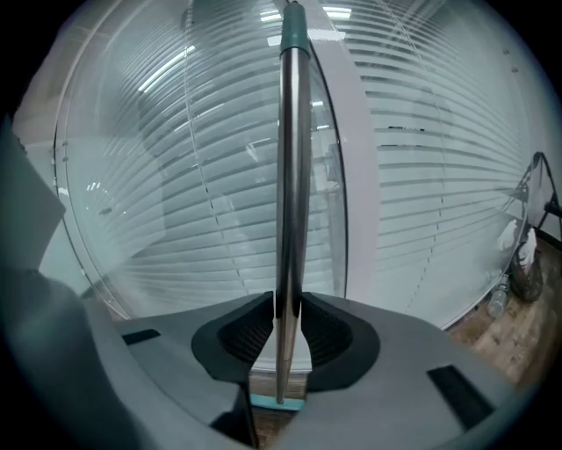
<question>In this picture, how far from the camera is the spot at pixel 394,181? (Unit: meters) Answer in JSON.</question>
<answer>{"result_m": 0.127}</answer>
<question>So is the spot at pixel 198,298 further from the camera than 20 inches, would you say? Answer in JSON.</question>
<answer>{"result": false}</answer>
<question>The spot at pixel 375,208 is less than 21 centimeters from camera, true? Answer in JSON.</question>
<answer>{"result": true}</answer>
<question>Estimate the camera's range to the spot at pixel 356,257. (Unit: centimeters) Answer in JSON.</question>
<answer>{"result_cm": 16.6}</answer>
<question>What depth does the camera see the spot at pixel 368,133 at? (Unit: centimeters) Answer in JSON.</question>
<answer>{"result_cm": 10.9}</answer>
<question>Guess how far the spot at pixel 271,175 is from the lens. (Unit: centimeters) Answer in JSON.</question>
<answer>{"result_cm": 14.4}</answer>
